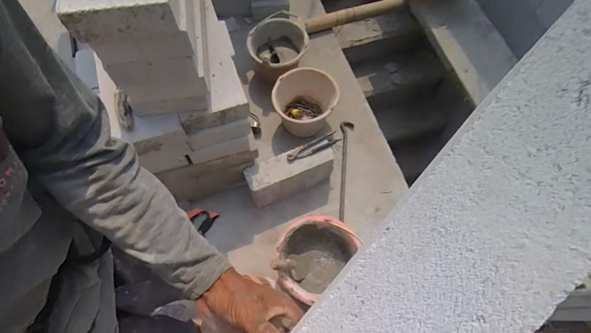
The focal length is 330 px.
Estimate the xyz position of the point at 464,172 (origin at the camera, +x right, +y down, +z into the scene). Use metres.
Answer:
(0.078, 0.003, 0.154)

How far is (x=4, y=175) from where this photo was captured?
0.227 m

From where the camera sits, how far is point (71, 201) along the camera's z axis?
352 mm

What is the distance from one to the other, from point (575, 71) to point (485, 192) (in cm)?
6.4

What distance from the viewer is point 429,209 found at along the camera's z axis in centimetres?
15.8

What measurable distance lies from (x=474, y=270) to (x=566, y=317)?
521 millimetres

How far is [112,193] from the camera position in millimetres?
347

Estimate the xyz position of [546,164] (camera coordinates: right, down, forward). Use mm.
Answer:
(109, -1, 145)

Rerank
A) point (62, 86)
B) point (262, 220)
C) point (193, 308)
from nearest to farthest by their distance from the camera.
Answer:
point (62, 86), point (193, 308), point (262, 220)

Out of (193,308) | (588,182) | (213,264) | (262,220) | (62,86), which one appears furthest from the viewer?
(262,220)

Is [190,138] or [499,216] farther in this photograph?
[190,138]

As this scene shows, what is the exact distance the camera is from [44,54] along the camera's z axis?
0.929 feet

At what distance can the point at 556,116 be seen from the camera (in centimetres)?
14.6

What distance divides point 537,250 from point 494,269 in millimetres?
19

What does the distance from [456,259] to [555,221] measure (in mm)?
43

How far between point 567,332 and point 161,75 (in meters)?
1.129

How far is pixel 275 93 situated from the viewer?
1.534m

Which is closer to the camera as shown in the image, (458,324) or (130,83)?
(458,324)

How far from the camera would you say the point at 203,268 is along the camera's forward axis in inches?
13.93

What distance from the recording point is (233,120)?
105.5cm

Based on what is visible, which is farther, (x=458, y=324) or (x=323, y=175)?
(x=323, y=175)

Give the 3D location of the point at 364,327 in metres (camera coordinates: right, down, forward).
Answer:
(0.034, 0.078, 0.162)

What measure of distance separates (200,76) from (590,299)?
2.789 feet
